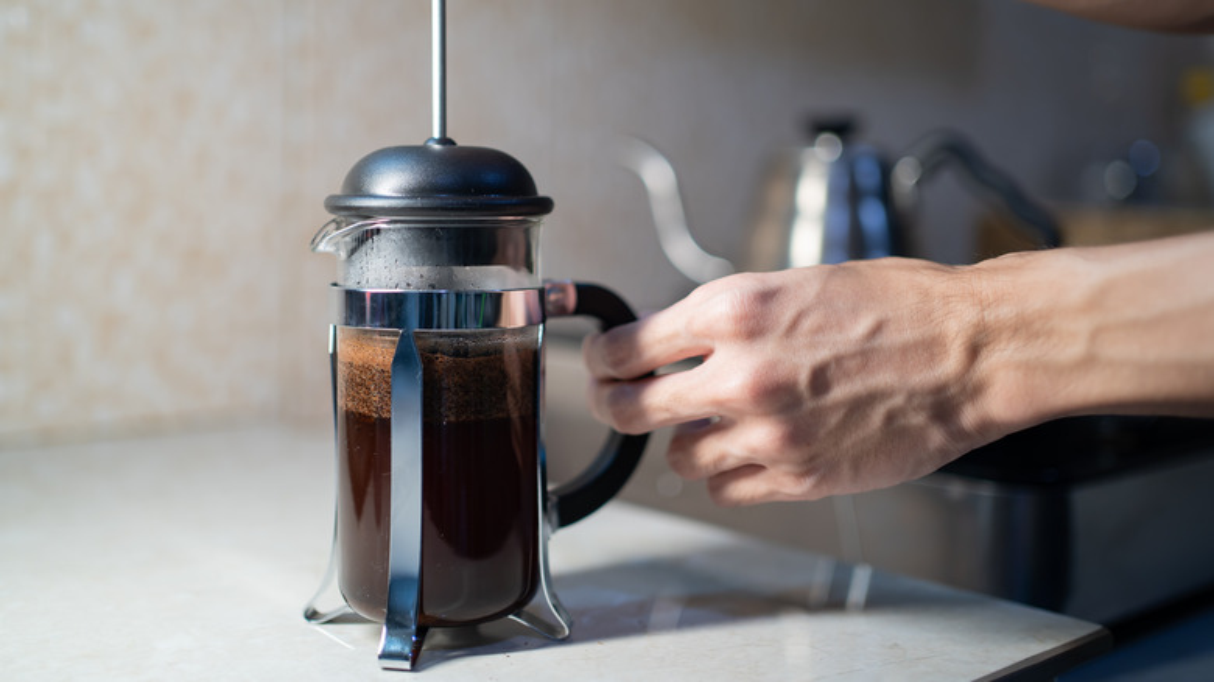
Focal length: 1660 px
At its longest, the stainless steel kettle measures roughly 30 cm.
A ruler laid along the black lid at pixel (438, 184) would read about 9 cm.
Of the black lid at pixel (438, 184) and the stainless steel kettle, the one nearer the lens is the black lid.
